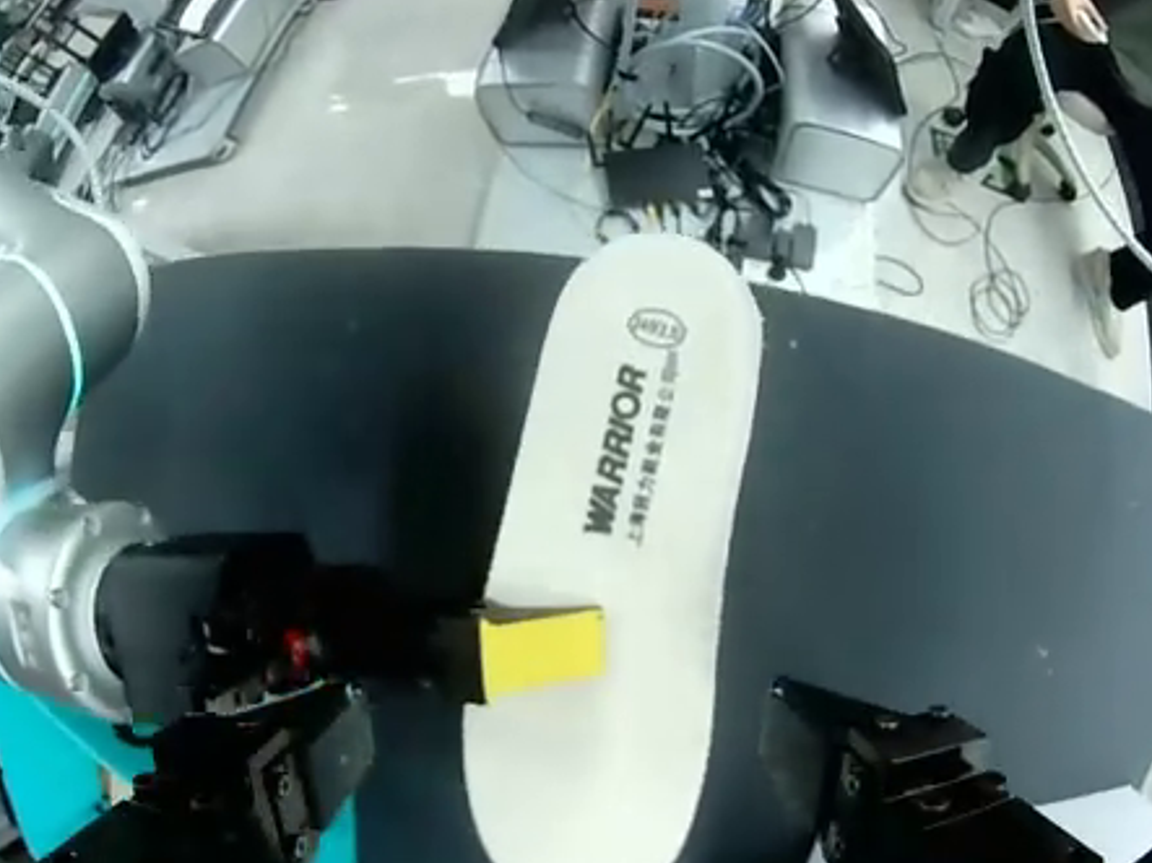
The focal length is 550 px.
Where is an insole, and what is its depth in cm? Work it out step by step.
Location: (612, 560)
Edges: (495, 554), (721, 592)
Apparent span = √((721 − 495)² + (592 − 554)²) = 229 px
Real span ≈ 7.0 cm
Depth = focal length × real span / apparent span = 550 × 7.0 / 229 = 16.8 cm
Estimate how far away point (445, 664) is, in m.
0.15
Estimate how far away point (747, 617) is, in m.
0.32
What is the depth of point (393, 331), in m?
0.35
